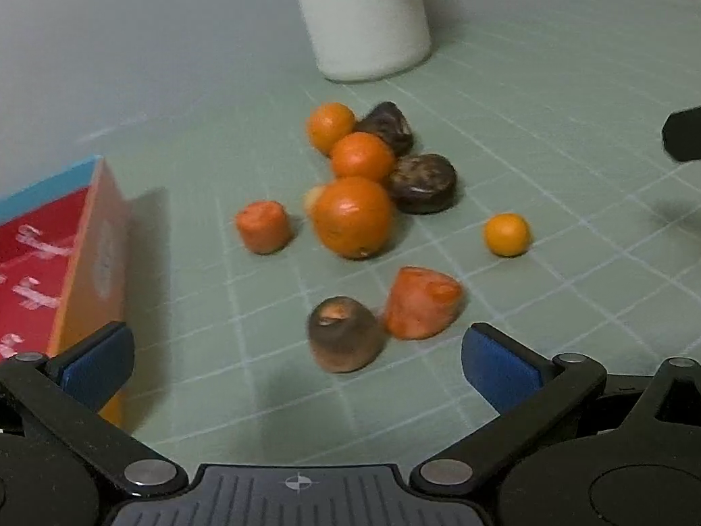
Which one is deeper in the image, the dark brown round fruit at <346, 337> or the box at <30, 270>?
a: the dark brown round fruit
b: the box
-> b
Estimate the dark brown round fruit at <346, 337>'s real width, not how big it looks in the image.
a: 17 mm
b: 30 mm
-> b
